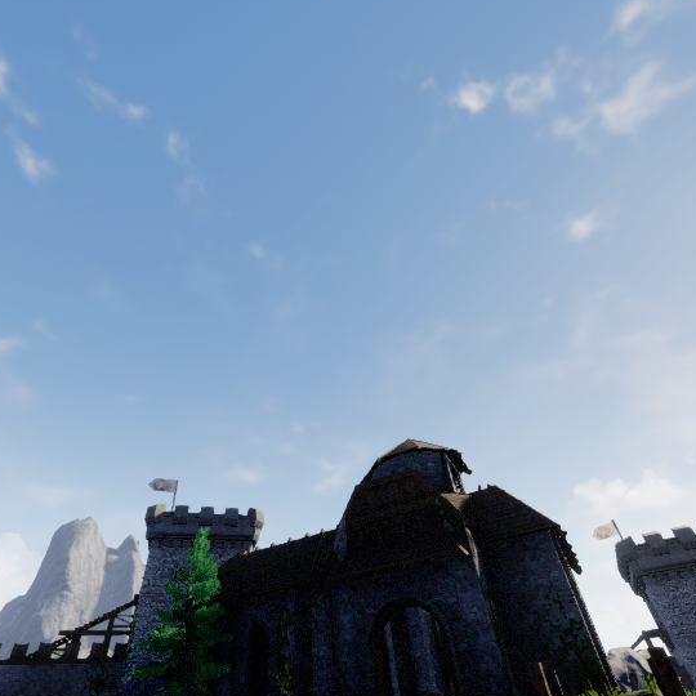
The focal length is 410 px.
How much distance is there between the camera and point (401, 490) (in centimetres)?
1879

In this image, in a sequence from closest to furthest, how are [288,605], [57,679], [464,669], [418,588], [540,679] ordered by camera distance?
[540,679], [464,669], [418,588], [288,605], [57,679]

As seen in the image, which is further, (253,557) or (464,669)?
(253,557)

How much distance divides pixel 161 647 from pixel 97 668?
68.9 feet

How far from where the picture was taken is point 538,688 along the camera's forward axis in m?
10.6

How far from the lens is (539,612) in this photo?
52.5ft

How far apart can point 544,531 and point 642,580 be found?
3386 cm

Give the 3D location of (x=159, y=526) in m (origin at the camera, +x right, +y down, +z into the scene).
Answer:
(-19.01, 18.63, 39.28)

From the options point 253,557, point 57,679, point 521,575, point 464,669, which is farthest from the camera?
point 57,679

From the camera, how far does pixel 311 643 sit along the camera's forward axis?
19.1 meters

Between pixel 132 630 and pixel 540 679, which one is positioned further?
pixel 132 630

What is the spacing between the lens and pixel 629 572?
144ft

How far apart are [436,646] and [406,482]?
1268 cm

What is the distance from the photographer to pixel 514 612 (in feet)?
53.7

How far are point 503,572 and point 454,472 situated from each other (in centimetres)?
771

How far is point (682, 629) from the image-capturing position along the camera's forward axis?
36.1 meters

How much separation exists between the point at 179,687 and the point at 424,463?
16.0 metres

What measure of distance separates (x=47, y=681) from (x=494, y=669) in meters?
37.9

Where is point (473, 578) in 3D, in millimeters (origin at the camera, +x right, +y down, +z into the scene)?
(4741, 8997, 15168)

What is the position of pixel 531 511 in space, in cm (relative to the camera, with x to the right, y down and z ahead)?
(833, 777, 1858)

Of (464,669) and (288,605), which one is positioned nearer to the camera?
(464,669)

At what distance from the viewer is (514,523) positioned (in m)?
18.3

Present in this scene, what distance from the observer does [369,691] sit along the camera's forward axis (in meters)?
14.2
